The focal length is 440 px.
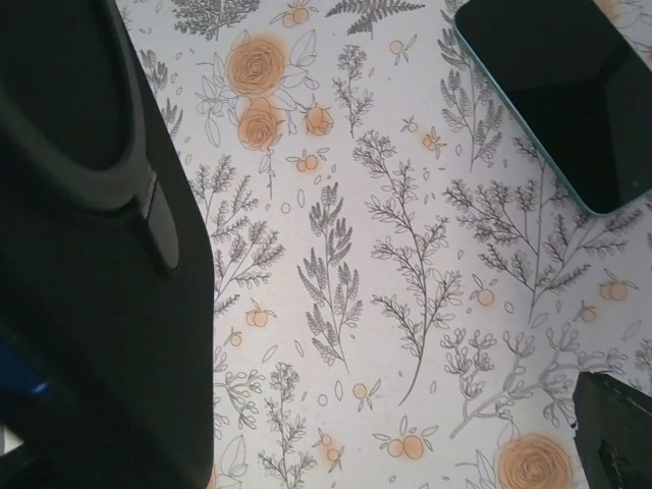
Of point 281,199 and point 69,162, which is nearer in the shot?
point 69,162

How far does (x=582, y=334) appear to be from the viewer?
22.3cm

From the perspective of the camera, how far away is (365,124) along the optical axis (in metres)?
0.264

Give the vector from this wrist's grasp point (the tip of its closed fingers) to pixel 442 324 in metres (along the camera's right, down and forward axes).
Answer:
(0.056, 0.010, 0.148)

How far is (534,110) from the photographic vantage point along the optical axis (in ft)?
0.761

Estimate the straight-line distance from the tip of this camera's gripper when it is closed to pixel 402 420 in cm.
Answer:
16.5

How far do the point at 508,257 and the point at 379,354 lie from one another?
92 mm

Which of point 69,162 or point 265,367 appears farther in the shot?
point 265,367

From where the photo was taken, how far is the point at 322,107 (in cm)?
27.2

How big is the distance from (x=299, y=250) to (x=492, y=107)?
0.464ft

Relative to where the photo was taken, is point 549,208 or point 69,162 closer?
point 69,162

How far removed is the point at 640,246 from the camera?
220mm

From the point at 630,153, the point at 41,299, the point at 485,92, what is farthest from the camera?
the point at 485,92

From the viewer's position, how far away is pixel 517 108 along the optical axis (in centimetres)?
23.5

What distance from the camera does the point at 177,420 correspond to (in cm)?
6.7

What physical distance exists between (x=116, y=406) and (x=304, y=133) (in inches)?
9.32

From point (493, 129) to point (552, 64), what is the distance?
4.7 centimetres

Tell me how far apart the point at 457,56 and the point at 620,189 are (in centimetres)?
11.9

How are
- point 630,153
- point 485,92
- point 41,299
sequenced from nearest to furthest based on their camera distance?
point 41,299 → point 630,153 → point 485,92

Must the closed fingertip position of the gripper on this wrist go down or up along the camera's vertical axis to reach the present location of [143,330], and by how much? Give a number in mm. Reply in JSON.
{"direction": "up", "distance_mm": 23}

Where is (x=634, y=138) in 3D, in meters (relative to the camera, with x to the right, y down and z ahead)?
(0.164, -0.057, 0.217)

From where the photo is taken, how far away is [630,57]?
22.3 cm

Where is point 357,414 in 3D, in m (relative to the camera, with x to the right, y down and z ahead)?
(0.018, 0.097, 0.249)

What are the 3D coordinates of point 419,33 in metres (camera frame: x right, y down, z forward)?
(0.057, -0.128, 0.261)

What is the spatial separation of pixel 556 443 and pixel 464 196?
0.143 m

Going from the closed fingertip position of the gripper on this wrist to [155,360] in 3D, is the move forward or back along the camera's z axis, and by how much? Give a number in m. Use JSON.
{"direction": "back", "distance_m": 0.029}

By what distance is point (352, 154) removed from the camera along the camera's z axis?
26.5 centimetres
